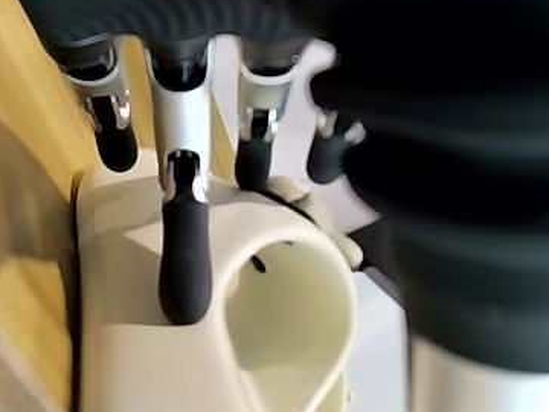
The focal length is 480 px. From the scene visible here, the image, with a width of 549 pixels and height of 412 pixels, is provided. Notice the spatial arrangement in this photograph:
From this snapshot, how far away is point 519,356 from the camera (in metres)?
0.065

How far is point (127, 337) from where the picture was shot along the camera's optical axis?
105mm

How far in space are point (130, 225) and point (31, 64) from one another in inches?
3.41

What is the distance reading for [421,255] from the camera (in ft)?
0.201

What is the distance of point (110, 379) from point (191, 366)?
0.018 m

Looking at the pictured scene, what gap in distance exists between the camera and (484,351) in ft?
0.221

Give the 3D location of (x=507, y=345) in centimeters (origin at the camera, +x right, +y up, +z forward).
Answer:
(3.2, -1.9, 6.5)

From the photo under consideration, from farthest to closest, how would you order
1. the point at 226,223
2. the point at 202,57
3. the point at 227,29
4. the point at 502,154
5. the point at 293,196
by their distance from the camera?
the point at 293,196 → the point at 226,223 → the point at 202,57 → the point at 227,29 → the point at 502,154

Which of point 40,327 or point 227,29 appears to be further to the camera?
point 40,327

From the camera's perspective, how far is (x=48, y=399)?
97 mm

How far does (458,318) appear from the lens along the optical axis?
65mm

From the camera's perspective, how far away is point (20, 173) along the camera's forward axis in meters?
0.139

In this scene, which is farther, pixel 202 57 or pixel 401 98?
pixel 202 57

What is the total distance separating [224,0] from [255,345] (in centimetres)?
11.5

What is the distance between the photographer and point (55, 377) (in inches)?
4.03

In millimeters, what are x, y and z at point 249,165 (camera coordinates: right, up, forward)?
(-9, 14, 168)

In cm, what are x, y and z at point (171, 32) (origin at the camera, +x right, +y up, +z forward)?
(-1.7, 2.8, 8.0)

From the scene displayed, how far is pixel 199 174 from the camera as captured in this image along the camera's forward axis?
11.8 centimetres

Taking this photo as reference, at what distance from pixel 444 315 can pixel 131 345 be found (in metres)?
0.069

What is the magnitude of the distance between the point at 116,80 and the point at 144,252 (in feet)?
0.161

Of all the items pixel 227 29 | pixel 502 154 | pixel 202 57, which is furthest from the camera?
pixel 202 57

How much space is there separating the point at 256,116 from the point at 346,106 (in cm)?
8.1

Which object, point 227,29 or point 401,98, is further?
point 227,29
